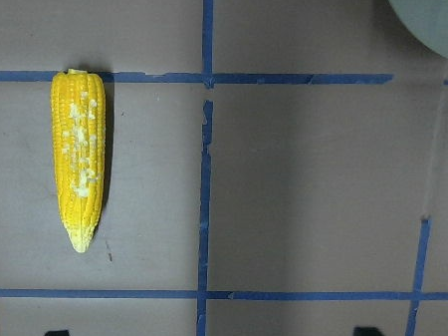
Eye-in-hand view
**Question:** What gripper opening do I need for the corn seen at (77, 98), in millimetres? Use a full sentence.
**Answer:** The corn seen at (77, 98) is approximately 47 millimetres in width.

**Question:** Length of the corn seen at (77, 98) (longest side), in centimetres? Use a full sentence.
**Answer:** Measured end to end, the corn seen at (77, 98) is approximately 18.4 centimetres.

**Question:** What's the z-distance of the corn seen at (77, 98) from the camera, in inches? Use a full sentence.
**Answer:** The corn seen at (77, 98) appears at a camera distance of 16.7 inches.

